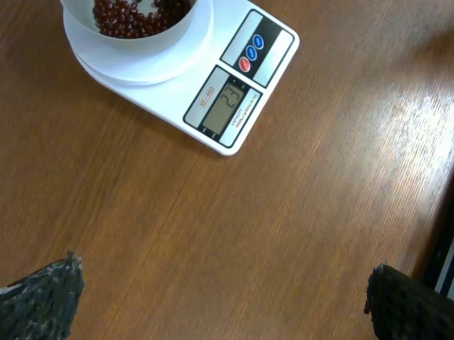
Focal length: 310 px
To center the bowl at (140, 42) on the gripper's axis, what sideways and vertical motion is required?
left by 7.2 centimetres; up by 5.6 centimetres
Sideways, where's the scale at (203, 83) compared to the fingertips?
left by 2.6 centimetres
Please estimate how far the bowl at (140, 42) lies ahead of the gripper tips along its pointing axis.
19.3 centimetres
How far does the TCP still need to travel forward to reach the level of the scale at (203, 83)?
23.9 centimetres
